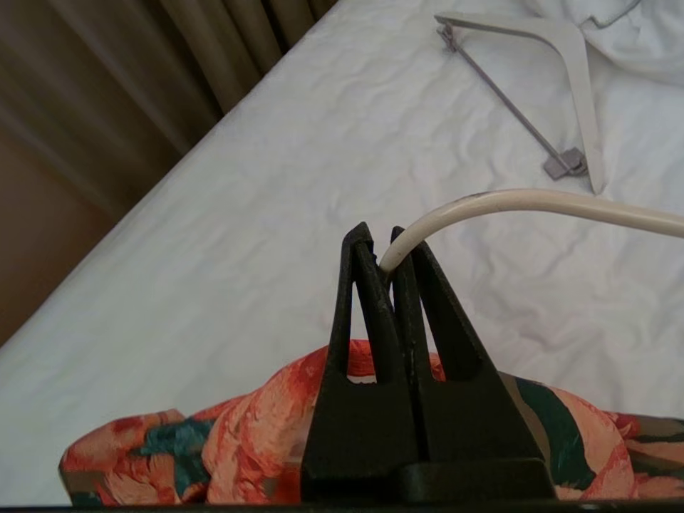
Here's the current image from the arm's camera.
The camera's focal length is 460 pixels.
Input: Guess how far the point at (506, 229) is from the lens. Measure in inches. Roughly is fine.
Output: Looks like 24 in.
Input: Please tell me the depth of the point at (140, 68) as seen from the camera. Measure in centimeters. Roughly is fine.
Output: Maybe 142 cm.
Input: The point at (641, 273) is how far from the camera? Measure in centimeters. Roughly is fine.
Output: 53 cm from the camera.
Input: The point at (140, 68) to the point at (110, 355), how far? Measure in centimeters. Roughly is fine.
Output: Straight line: 109 cm.
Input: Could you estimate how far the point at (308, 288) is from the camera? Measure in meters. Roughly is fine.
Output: The point at (308, 288) sits about 0.63 m away.
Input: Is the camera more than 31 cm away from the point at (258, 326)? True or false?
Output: True.
